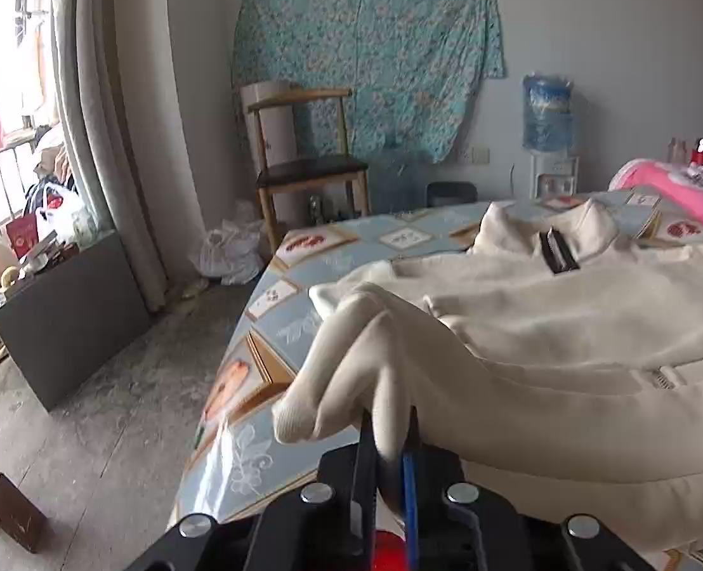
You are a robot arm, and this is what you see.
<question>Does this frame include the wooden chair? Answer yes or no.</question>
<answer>yes</answer>
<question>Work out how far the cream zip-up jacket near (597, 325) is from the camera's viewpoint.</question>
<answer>10.7 inches</answer>
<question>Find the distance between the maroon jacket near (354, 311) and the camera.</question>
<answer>maroon jacket not visible</answer>
